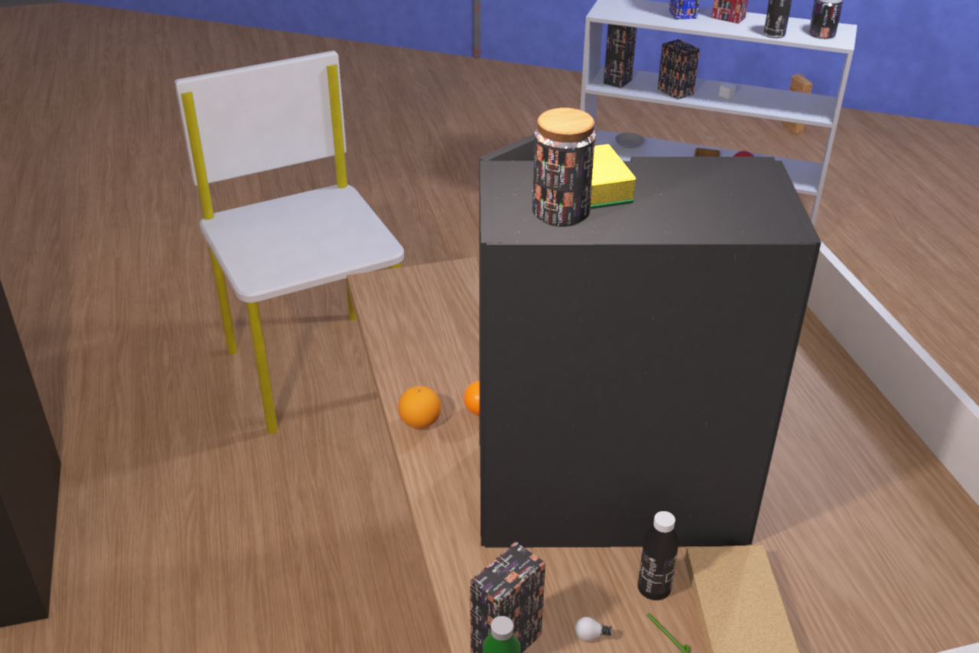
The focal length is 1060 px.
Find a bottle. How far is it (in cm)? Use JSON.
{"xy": [658, 558], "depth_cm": 159.6}
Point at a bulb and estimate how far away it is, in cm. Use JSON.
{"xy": [591, 628], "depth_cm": 157.4}
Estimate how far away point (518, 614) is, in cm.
150.7
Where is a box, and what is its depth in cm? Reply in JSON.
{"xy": [509, 596], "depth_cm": 145.8}
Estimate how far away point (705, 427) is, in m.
1.582
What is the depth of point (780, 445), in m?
1.936
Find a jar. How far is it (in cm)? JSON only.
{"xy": [563, 167], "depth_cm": 135.8}
